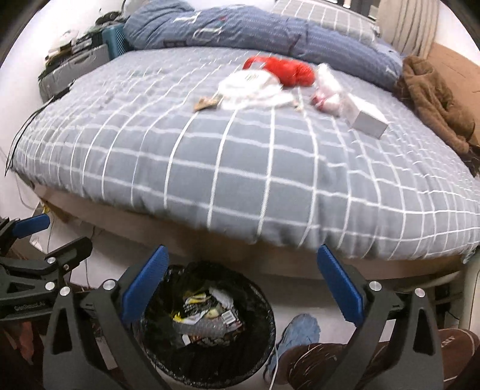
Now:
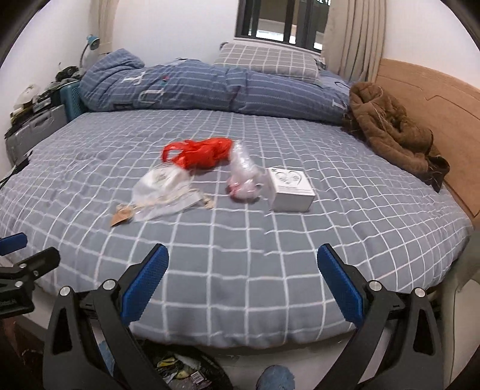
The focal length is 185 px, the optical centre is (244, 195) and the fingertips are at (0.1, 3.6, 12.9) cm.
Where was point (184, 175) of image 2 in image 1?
[274, 80]
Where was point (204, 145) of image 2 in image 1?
[288, 63]
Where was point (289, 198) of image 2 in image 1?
[368, 120]
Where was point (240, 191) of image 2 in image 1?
[328, 102]
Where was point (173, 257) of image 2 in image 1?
[277, 137]
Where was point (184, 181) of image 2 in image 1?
[275, 85]
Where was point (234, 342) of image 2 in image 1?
[327, 242]
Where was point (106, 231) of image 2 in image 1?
[187, 114]
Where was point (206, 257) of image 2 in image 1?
[311, 142]
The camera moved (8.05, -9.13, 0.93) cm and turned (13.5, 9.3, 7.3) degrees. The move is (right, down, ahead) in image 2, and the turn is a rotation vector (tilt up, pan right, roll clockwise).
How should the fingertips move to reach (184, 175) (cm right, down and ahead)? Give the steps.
In image 1: (274, 80)
Lens distortion: too large to triangulate
Estimated depth ≈ 28.4 cm
Right of the camera ≈ -9.5 cm
Down from the camera ≈ -3.2 cm
Offset = (right, down, depth) − fingertips = (-9.5, -3.2, 28.4) − (0.1, 3.6, 12.9) = (-9.6, -6.8, 15.5) cm
Between the fingers? no
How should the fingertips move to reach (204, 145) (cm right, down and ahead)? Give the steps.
In image 1: (288, 63)
Lens distortion: too large to triangulate
Estimated depth ≈ 33.5 cm
Right of the camera ≈ -7.6 cm
Down from the camera ≈ -9.5 cm
Offset = (right, down, depth) − fingertips = (-7.6, -9.5, 33.5) − (0.1, 3.6, 12.9) = (-7.7, -13.1, 20.6) cm
Between the fingers? no
